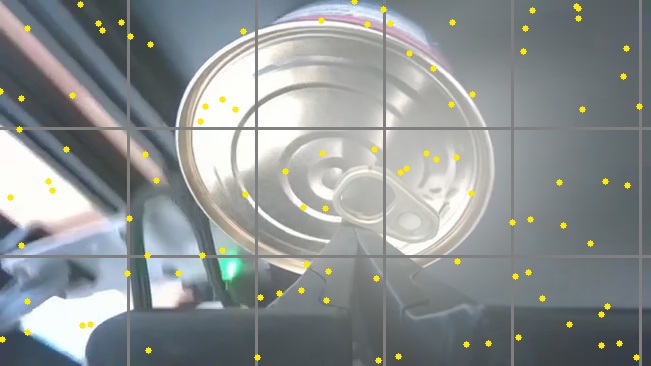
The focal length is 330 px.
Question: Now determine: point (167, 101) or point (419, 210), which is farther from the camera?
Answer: Probably point (167, 101).

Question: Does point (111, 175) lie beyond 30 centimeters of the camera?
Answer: No

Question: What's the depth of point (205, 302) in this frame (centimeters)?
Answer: Roughly 18.9 centimeters from the viewpoint.

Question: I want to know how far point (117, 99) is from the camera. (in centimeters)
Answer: Close to 14.1 centimeters.

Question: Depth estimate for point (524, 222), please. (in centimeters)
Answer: About 14.6 centimeters.

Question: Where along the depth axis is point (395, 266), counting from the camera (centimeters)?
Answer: Roughly 7.5 centimeters from the viewpoint.

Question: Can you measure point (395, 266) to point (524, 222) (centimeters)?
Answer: 10.2 centimeters

